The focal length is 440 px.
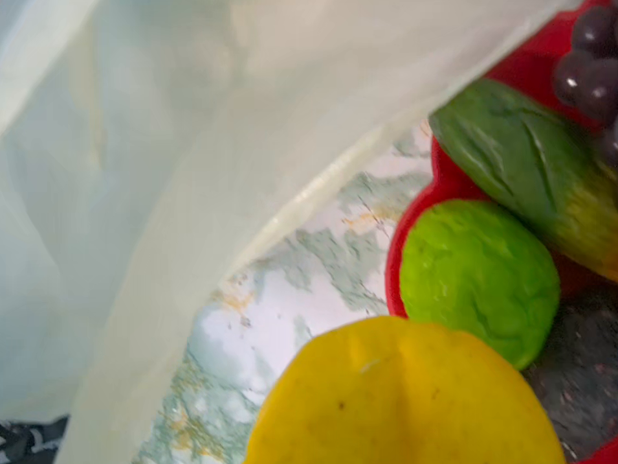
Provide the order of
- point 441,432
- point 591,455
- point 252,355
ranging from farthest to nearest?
1. point 252,355
2. point 591,455
3. point 441,432

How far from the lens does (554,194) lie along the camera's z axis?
148 mm

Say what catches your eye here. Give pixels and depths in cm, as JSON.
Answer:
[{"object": "yellow fruit", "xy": [375, 431], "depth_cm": 7.5}]

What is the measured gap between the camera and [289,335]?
30.2 centimetres

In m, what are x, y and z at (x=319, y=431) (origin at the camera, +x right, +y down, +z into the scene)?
(0.002, 0.032, 0.075)

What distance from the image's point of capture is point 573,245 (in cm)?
15.4

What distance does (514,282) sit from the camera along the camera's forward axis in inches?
5.72

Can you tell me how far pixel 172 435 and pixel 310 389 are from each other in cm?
33.0

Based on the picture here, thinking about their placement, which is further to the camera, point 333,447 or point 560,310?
point 560,310

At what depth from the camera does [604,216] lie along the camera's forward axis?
14.5 cm

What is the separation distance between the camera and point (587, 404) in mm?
148

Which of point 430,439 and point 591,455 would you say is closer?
point 430,439

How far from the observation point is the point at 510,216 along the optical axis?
0.162 metres

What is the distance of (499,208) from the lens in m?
0.167

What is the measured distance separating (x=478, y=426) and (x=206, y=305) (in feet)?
0.962

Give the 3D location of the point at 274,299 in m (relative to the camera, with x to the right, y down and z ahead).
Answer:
(-0.020, 0.044, 0.311)

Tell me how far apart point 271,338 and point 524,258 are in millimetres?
201
